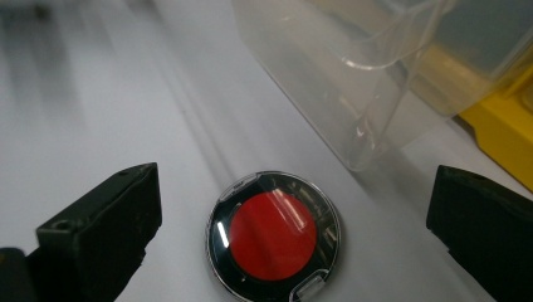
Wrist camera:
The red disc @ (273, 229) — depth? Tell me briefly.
Along the camera's viewing axis, the red disc @ (273, 229) is 127mm out.
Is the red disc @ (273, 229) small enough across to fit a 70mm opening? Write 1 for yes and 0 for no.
1
